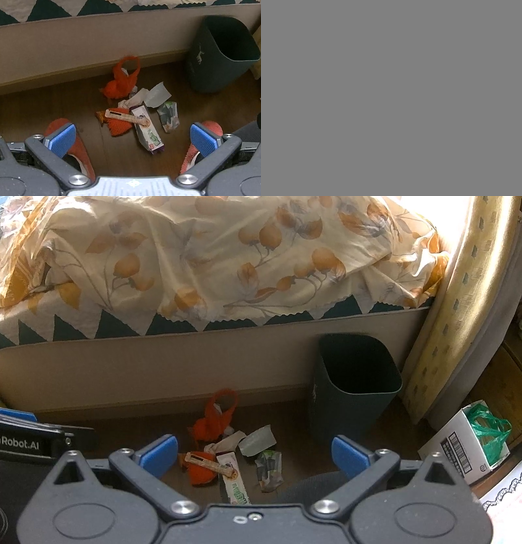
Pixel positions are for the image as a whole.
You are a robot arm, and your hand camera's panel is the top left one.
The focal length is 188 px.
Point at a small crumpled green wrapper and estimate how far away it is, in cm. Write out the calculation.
Position in the image: (169, 116)
Endpoints: (165, 101), (170, 131)
Apparent span = √((170 − 165)² + (131 − 101)²) = 30 px
Real span ≈ 12.2 cm
Depth = focal length × real span ÷ apparent span = 188 × 12.2 ÷ 30 = 76.5 cm
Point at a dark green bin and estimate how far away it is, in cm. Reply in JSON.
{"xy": [222, 61], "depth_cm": 60.0}
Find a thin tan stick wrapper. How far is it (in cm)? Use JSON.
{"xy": [125, 114], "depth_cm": 68.0}
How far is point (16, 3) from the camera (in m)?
0.361
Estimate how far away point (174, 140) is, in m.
0.701
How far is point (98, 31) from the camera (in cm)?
58.1
